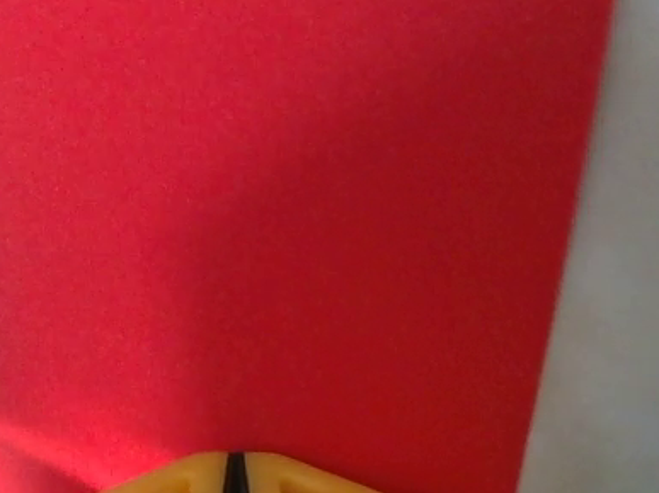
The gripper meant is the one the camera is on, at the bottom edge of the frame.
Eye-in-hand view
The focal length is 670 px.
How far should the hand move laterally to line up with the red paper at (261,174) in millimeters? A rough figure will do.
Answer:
right 3 mm
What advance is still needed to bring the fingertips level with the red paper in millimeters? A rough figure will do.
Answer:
6 mm
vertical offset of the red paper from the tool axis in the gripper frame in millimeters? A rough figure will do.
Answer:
up 44 mm
